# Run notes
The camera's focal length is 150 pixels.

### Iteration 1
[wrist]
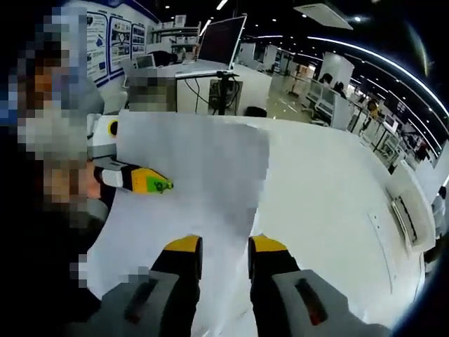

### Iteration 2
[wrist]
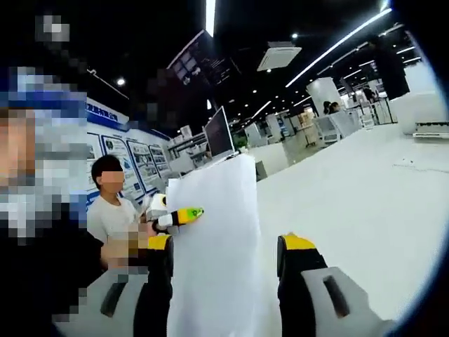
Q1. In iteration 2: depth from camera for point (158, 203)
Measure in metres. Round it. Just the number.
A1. 0.33

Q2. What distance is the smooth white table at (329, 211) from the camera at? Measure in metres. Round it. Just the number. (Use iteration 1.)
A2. 0.25

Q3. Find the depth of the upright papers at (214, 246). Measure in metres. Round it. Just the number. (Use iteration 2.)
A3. 0.21

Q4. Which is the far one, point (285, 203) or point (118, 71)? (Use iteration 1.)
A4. point (118, 71)

